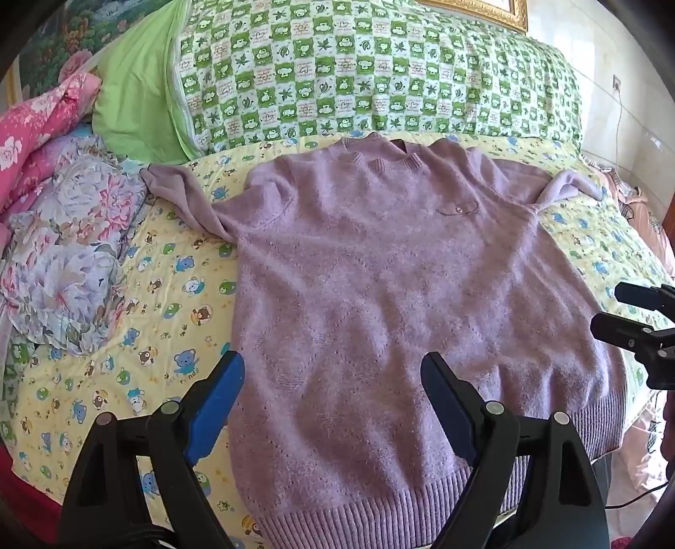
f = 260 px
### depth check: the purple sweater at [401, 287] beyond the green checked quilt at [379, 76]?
no

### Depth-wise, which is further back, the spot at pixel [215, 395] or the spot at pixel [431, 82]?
spot at pixel [431, 82]

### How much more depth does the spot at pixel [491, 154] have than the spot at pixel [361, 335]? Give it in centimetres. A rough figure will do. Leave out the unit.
20

